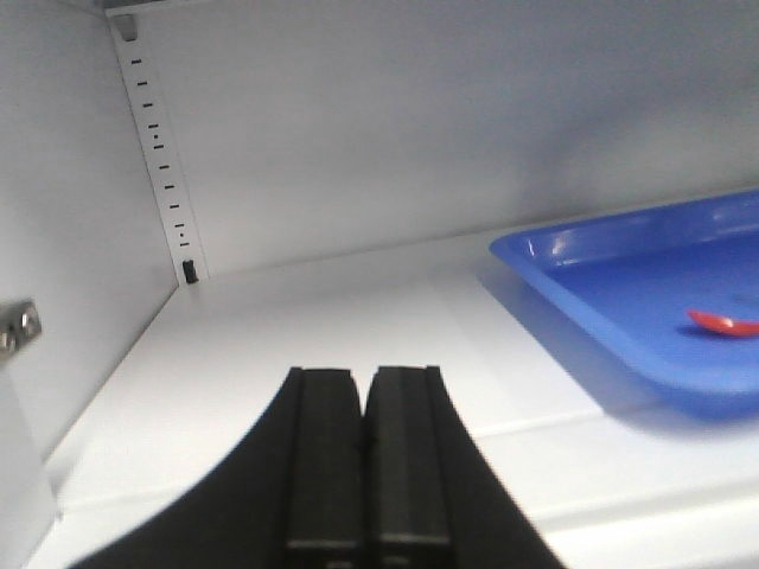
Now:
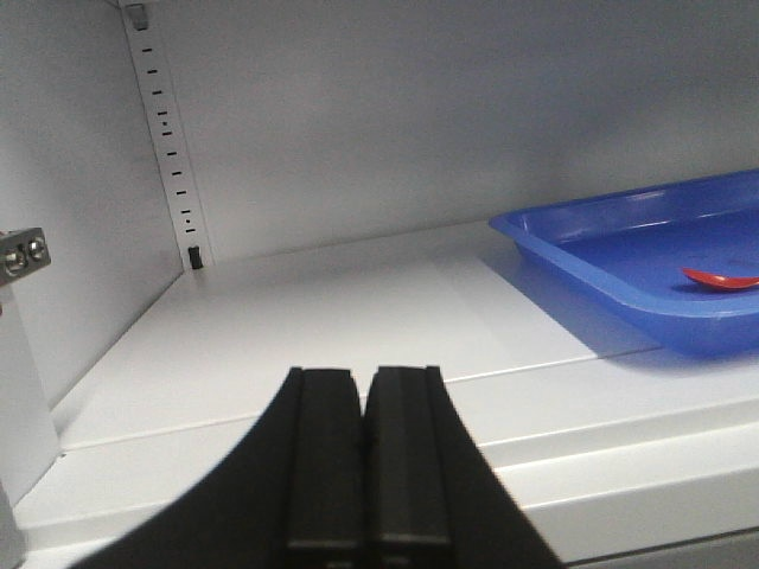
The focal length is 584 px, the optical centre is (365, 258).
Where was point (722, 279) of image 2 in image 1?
[731, 324]
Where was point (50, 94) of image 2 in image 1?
[37, 124]
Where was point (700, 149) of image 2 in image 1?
[700, 159]
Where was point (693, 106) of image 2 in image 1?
[693, 115]
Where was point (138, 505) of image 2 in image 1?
out of view
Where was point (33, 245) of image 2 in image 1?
[24, 319]
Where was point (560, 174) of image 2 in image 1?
[558, 185]
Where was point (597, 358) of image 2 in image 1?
[603, 416]
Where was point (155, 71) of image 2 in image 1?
[146, 83]
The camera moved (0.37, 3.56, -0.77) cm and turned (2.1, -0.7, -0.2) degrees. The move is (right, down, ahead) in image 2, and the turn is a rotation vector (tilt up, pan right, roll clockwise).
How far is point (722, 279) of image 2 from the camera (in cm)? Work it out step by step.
Match in image 1: (731, 324)
Lens distortion: small
With the camera's turn undone = (731, 324) rotated by (-2.1, 0.7, 0.2) degrees = (743, 348)
Disparity in y = 348 − 279 = 69 px
Pixels from centre = 348 − 258 = 90 px
Depth = (focal length × move down − pixels from centre × move ahead) / disparity = (584 × 3.56 − 90 × (-0.77)) / 69 = (2079.04 − (-69.3)) / 69 = 2148.34 / 69 = 31.1 cm
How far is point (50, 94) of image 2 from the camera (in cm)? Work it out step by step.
Match in image 1: (37, 124)
Lens distortion: small
With the camera's turn undone = (37, 124) rotated by (-2.1, 0.7, 0.2) degrees = (49, 146)
Disparity in y = 146 − 94 = 52 px
Pixels from centre = 146 − 258 = -112 px
Depth = (focal length × move down − pixels from centre × move ahead) / disparity = (584 × 3.56 − (-112) × (-0.77)) / 52 = (2079.04 − 86.24) / 52 = 1992.8 / 52 = 38.3 cm
